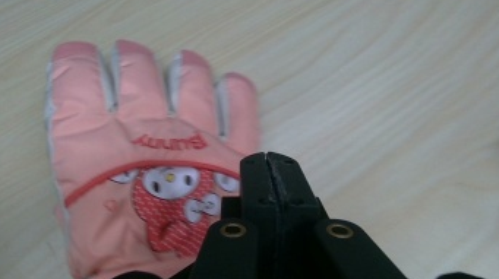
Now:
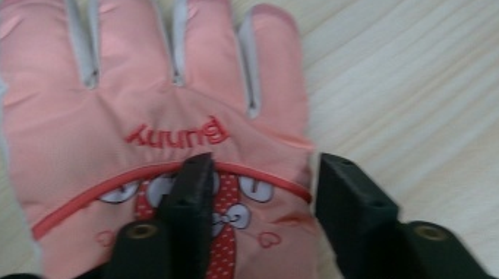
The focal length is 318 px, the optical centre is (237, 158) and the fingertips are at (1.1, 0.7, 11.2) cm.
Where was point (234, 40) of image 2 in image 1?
[213, 92]
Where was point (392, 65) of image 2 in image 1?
[317, 119]
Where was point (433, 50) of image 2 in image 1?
[344, 111]
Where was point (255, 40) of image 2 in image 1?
[227, 93]
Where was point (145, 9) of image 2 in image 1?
[150, 66]
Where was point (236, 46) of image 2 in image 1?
[213, 96]
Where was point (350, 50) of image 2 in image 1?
[290, 107]
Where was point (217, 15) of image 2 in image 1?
[202, 75]
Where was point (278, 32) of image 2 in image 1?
[243, 90]
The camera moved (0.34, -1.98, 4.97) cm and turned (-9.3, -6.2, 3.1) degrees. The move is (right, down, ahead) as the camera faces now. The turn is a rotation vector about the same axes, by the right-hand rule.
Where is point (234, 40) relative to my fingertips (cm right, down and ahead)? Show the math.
Match in image 1: (213, 92)
Lens distortion: small
Corrected for the turn = (213, 92) rotated by (9.3, 6.2, -3.1) degrees = (242, 37)
Shift in x = 242 − 234 = 8 px, too small to triangulate
Depth ≈ 12.1 cm
Right of the camera = (x − centre x) × depth ÷ focal length = (234 − 237) × 12.1 ÷ 318 = -0.1 cm
Down from the camera = (y − centre y) × depth ÷ focal length = (40 − 158) × 12.1 ÷ 318 = -4.5 cm
From the fingertips = (right, down, depth) − fingertips = (-0.1, -4.5, 12.1) − (1.1, 0.7, 11.2) = (-1.2, -5.2, 0.9) cm
Between the fingers? no
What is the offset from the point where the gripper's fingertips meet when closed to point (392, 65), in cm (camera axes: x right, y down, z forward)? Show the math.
Match in image 1: (317, 119)
Lens distortion: small
Corrected for the turn = (317, 119) rotated by (9.3, 6.2, -3.1) degrees = (355, 57)
Shift in x = 355 − 392 = -37 px
Pixels from centre = 355 − 237 = 118 px
Depth = (focal length × move right − pixels from centre × move ahead) ÷ shift = (318 × 0.34 − 118 × 4.97) ÷ (-37) = (108.12 − 586.46) ÷ (-37) = -478.34 ÷ (-37) = 12.9 cm
Right of the camera = (x − centre x) × depth ÷ focal length = (392 − 237) × 12.9 ÷ 318 = 6.3 cm
Down from the camera = (y − centre y) × depth ÷ focal length = (65 − 158) × 12.9 ÷ 318 = -3.8 cm
From the fingertips = (right, down, depth) − fingertips = (6.3, -3.8, 12.9) − (1.1, 0.7, 11.2) = (5.2, -4.5, 1.7) cm
Between the fingers? no
